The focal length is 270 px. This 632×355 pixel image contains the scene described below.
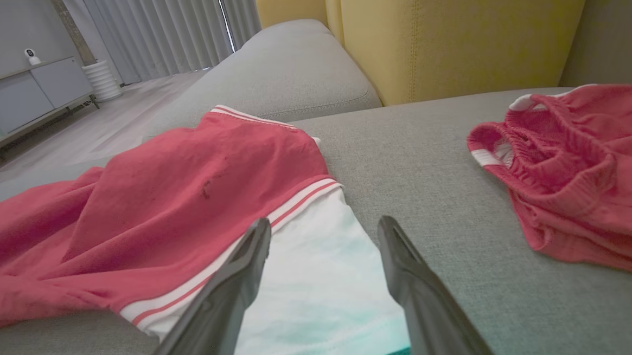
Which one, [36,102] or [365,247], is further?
[36,102]

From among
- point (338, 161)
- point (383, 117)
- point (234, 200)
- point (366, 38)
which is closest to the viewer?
point (234, 200)

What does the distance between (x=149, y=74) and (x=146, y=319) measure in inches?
167.50

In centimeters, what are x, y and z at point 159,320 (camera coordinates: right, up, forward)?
(-8.3, -7.5, 13.4)

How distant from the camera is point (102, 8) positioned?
3210 millimetres

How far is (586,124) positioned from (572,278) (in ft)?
0.378

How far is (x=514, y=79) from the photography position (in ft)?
1.573

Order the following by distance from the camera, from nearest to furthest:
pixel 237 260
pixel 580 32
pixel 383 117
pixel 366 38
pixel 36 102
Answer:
pixel 237 260 → pixel 383 117 → pixel 580 32 → pixel 366 38 → pixel 36 102

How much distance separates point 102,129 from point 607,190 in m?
2.603

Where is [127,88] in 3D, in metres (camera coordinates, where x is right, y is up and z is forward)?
(-2.288, 1.077, 3.351)

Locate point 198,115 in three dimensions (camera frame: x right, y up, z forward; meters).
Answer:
(-0.252, 0.134, 0.596)

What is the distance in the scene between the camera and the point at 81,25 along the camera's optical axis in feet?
9.800

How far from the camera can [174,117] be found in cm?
62.2

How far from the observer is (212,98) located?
0.649 m

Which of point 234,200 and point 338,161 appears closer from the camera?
point 234,200

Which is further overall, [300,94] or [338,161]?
[300,94]

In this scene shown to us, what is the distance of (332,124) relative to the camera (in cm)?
34.8

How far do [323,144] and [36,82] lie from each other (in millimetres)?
2950

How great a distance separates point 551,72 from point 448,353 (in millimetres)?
620

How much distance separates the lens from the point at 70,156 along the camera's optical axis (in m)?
1.651

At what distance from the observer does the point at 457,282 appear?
0.138m

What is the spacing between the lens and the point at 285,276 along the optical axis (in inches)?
6.09

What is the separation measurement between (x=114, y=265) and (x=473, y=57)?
55.8cm
